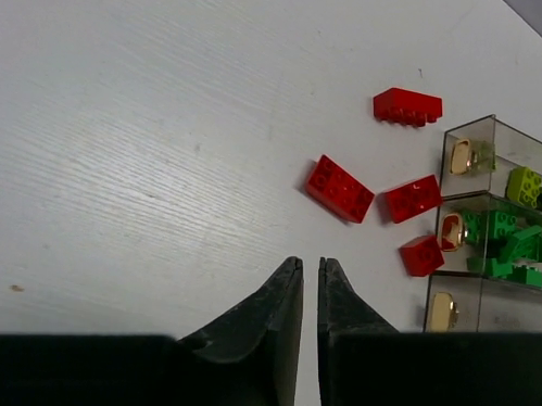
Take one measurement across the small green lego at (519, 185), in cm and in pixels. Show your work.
Physical size ≈ 3.7 cm
Edges: (508, 183), (539, 189)
Apparent size = √((539 − 508)² + (189 − 183)²) = 32 px
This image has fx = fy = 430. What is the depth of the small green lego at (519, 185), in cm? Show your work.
Distance = focal length × physical size ÷ apparent size = 430 × 3.7 ÷ 32 = 49.7 cm
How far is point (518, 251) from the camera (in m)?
0.46
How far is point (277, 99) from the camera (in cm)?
37.2
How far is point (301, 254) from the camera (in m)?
0.37
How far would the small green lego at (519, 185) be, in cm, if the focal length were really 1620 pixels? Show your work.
Distance = focal length × physical size ÷ apparent size = 1620 × 3.7 ÷ 32 = 187.3 cm
